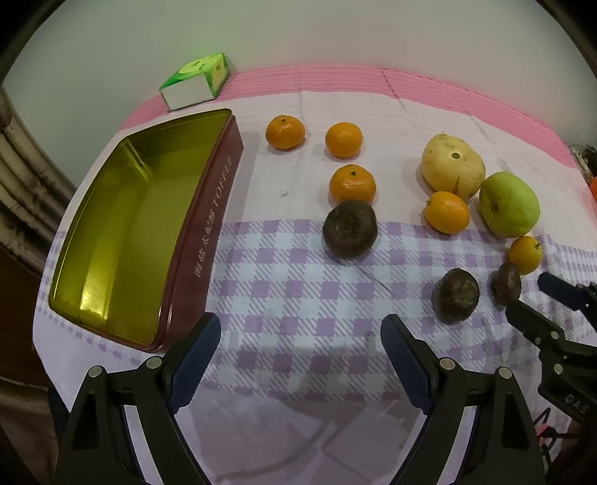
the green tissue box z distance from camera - 27.5 centimetres.
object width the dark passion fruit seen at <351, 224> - 3.8 centimetres.
